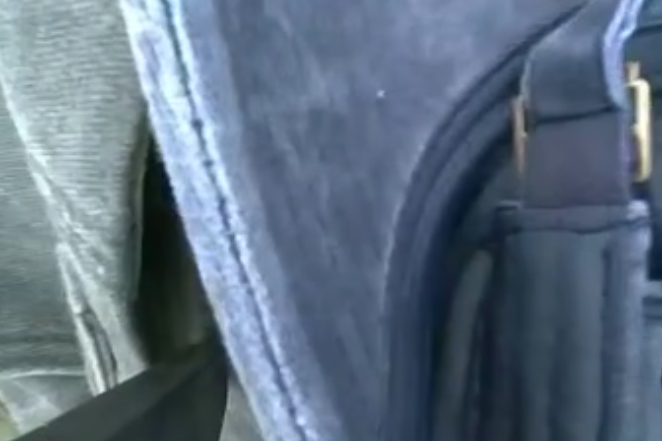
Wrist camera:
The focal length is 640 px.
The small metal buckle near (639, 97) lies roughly 5 cm from the fingertips.
